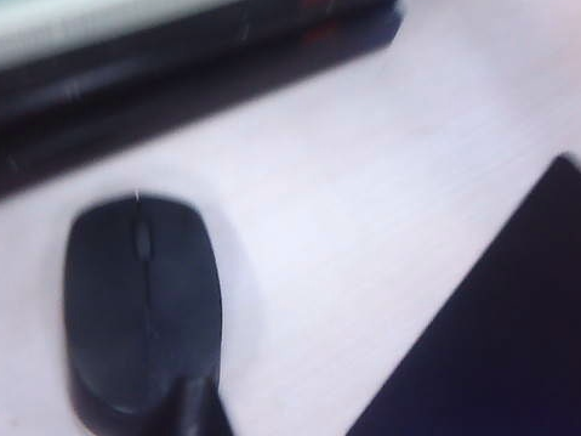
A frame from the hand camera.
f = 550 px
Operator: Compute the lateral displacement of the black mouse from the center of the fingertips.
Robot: Left by 1.2 inches
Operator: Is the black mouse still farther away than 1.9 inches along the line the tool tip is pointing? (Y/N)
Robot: Y
